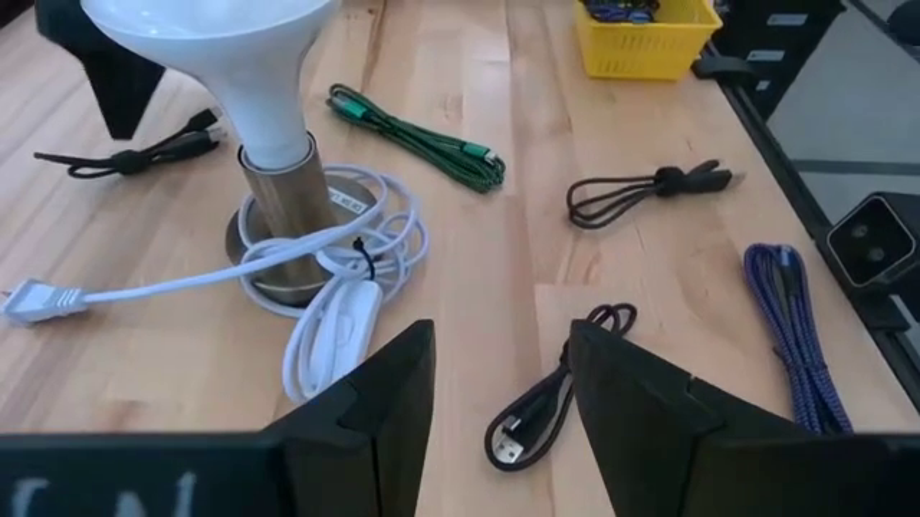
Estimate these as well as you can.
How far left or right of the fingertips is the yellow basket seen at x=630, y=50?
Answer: 13.7 centimeters right, approximately.
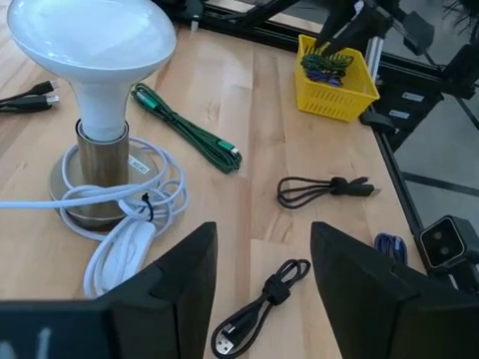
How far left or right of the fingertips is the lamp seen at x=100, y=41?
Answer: 8.8 centimeters left, approximately.
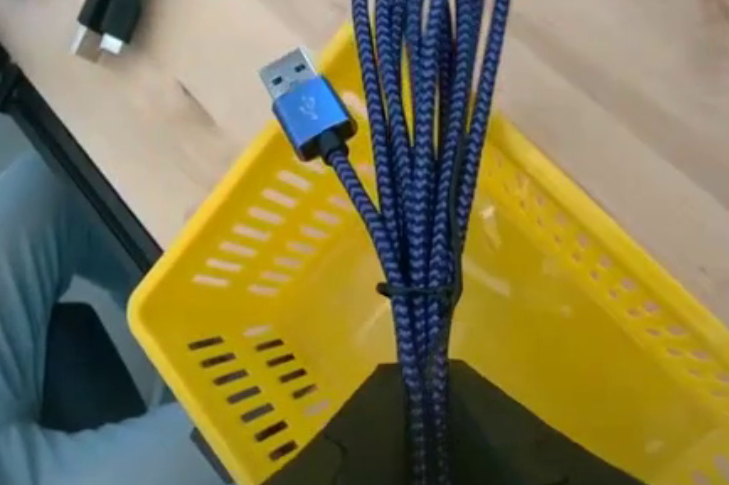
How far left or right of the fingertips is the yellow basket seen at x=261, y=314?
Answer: 5.0 centimeters left, approximately.
